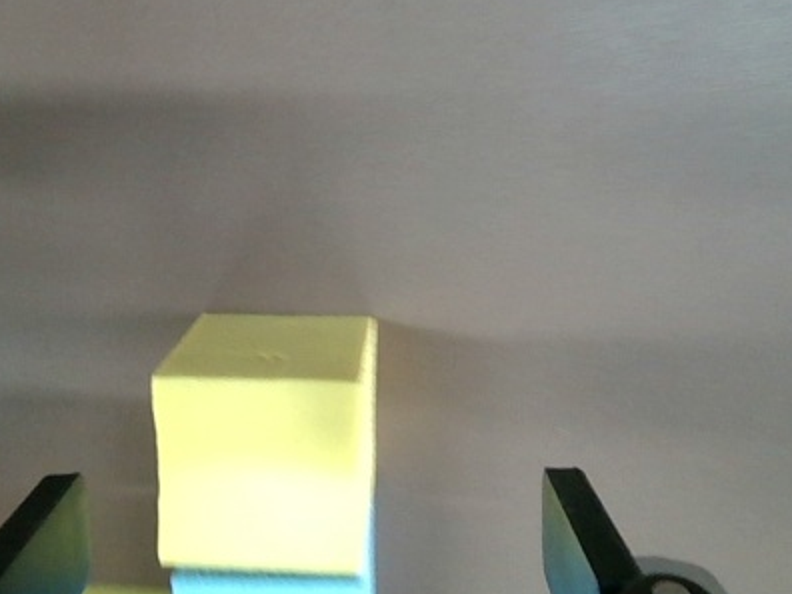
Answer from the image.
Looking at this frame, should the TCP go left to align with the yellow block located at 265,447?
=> yes
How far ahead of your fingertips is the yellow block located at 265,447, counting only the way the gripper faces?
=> 5.7 cm
